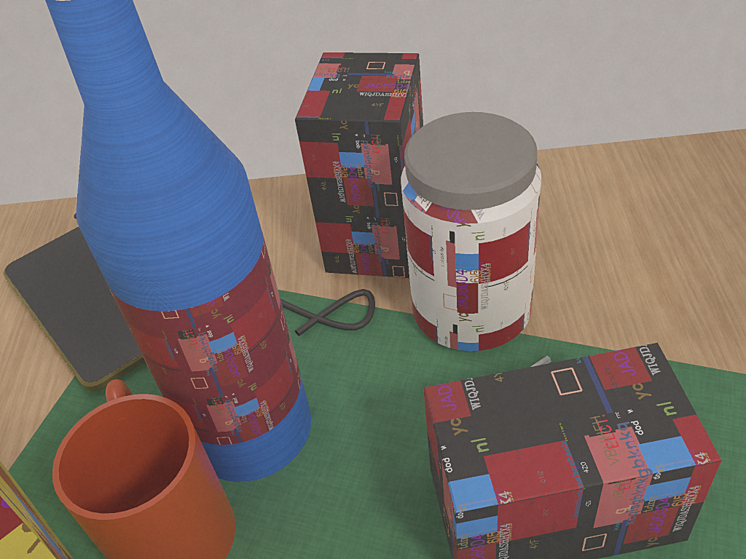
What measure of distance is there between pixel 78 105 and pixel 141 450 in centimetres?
181.8

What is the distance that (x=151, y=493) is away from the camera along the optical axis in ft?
1.481

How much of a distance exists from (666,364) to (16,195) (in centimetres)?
172.2

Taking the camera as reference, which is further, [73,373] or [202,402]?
[73,373]

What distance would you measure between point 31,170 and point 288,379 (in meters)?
1.651

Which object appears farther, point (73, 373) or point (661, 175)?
point (661, 175)

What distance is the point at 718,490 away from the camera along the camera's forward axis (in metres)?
0.424

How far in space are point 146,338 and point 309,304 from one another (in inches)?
7.43

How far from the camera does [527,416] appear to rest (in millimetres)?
373

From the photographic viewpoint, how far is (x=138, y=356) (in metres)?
0.519

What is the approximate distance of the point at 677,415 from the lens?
1.199ft

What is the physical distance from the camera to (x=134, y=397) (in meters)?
0.396

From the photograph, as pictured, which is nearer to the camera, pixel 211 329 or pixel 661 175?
pixel 211 329

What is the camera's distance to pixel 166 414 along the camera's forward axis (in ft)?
1.316

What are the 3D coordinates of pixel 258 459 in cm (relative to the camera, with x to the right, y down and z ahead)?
(-6.4, 10.1, 44.3)

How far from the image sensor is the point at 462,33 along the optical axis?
6.900 ft

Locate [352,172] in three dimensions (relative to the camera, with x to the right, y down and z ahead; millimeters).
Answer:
(-13, -67, 494)
